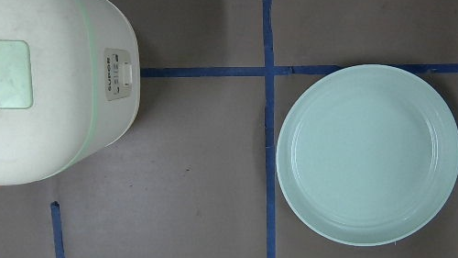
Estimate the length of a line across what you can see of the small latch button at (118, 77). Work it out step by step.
Actual span ~ 4.3 cm
Opposite edges: (118, 50), (118, 98)
Span in the image = 98 - 50 = 48 px
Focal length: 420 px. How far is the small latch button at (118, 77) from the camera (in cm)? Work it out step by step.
Distance = focal length * actual span / span in the image = 420 * 4.3 / 48 = 37.6 cm
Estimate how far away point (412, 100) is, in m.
0.47
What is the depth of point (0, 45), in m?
0.28
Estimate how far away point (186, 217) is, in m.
0.50
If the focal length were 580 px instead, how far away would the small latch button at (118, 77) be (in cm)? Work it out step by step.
Distance = focal length * actual span / span in the image = 580 * 4.3 / 48 = 52.0 cm
